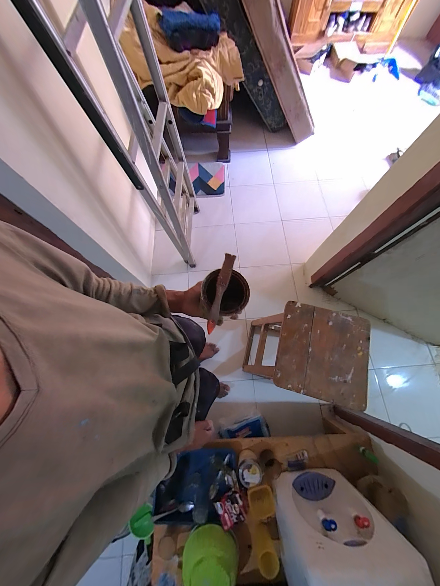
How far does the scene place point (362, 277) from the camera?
3.716ft

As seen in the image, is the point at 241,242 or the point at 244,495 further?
the point at 241,242

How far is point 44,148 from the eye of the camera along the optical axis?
598 millimetres

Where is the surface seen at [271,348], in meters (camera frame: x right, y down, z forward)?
(0.332, 0.356, 1.259)

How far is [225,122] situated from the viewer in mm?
1493

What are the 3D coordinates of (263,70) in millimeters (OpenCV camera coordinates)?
(294, -1504, 1319)

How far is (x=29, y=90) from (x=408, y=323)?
6.604 ft

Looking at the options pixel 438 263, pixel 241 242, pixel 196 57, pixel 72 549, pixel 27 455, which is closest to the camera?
pixel 27 455

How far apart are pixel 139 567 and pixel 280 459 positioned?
0.819 m

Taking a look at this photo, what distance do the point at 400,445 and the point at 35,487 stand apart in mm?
1147

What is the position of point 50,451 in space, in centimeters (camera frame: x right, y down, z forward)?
(-13.9, 13.0, 16.0)

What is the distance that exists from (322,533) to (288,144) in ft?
8.173

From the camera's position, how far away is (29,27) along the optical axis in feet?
1.573

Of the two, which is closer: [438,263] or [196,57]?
[438,263]

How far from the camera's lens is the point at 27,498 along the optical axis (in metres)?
0.141

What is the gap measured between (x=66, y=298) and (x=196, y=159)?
84.96 inches

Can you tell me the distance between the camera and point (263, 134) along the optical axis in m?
1.824

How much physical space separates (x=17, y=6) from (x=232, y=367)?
151.8 centimetres

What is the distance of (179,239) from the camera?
121.3cm

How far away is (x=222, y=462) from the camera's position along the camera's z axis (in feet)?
2.795

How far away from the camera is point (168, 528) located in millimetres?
766

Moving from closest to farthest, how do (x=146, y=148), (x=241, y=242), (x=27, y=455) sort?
(x=27, y=455) → (x=146, y=148) → (x=241, y=242)

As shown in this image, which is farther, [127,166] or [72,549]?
[127,166]
